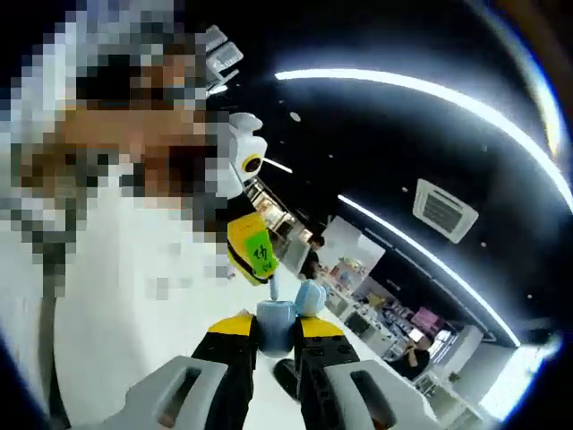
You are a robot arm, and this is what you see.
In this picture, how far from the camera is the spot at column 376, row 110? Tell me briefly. Depth: 172 cm.
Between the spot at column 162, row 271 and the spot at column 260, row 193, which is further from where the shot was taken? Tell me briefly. Farther: the spot at column 260, row 193
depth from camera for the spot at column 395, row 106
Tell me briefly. 144 cm, roughly.
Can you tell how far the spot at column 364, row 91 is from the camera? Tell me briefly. Approximately 160 cm.
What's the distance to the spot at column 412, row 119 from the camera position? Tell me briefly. About 139 cm from the camera.
